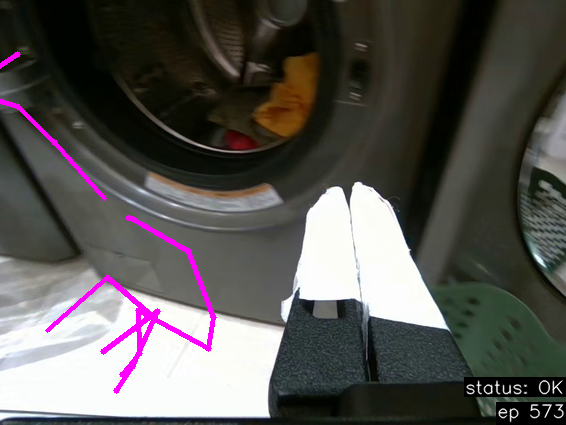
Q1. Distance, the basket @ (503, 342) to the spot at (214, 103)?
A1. 73.5 cm

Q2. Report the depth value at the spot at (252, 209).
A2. 61.9 cm

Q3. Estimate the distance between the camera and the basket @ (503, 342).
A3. 54.1 cm

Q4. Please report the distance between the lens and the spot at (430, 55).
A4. 38.1 cm

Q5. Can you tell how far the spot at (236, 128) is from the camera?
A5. 80.0 cm

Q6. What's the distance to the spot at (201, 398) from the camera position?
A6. 71.6 cm

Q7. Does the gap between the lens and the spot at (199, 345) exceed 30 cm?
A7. yes

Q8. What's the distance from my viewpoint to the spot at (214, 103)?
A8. 87.8 cm

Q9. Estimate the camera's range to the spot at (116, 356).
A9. 78.0 cm

